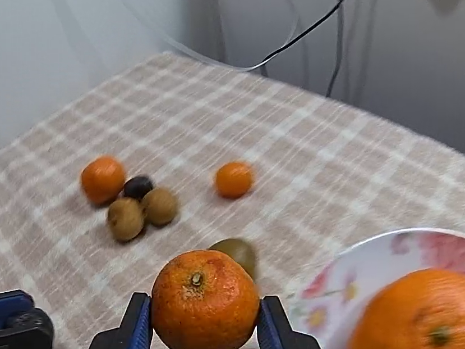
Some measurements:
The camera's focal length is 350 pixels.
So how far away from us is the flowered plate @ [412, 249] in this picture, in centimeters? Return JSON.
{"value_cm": 16.6}
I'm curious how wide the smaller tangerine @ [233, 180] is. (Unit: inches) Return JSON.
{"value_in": 1.2}
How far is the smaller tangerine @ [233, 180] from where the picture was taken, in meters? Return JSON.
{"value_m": 0.244}
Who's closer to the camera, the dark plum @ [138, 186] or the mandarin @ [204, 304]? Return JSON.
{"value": "mandarin"}
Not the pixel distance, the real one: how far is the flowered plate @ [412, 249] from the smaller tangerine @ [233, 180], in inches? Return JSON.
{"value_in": 5.1}
